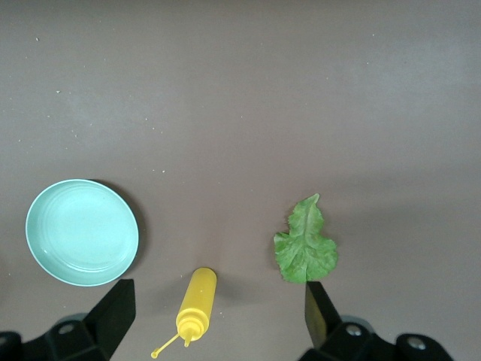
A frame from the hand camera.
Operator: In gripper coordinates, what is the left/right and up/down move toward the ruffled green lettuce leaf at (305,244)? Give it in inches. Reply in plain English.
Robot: To center the ruffled green lettuce leaf at (305,244) on the tool axis, the gripper moves 5.1 inches right and 3.8 inches down.
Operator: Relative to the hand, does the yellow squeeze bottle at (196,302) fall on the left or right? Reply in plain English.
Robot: With respect to the fingers, the yellow squeeze bottle at (196,302) is located on the left.
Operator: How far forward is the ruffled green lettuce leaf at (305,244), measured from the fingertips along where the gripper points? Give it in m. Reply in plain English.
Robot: The remaining forward travel before the fingers are even with the ruffled green lettuce leaf at (305,244) is 0.358 meters.
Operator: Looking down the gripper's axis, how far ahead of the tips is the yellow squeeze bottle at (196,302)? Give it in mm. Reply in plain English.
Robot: Measured along the approach axis, the fingertips are short of the yellow squeeze bottle at (196,302) by 253 millimeters.
